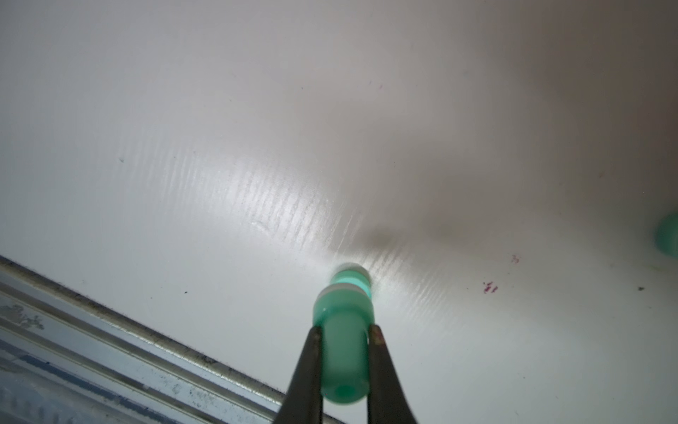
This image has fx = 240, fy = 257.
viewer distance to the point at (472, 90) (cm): 11.5
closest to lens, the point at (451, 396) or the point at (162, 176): point at (162, 176)
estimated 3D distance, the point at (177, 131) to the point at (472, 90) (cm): 15.4
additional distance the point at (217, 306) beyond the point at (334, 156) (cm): 2.8
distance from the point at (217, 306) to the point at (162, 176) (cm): 8.1
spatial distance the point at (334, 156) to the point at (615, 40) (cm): 13.7
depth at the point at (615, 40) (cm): 10.7
